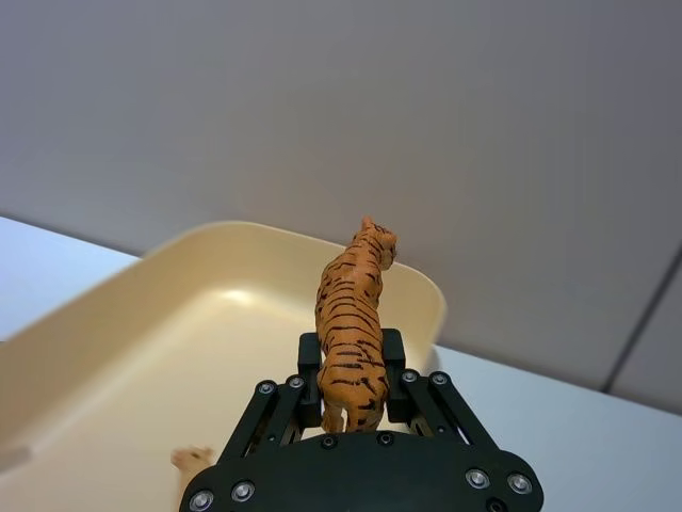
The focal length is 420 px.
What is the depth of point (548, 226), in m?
0.326
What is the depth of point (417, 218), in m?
0.361
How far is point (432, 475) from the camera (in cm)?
10.4
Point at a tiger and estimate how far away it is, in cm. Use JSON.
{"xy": [352, 378], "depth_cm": 14.4}
